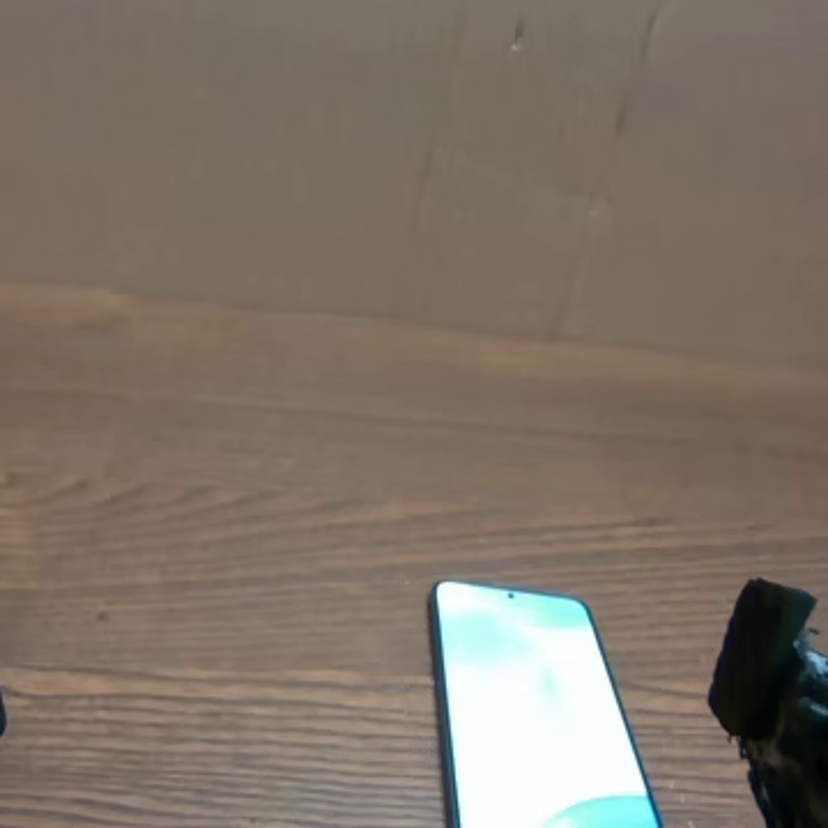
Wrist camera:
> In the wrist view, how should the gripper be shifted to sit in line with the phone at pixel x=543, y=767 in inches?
right 3.1 inches, down 6.5 inches
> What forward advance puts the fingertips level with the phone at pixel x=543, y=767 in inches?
approx. 4.7 inches
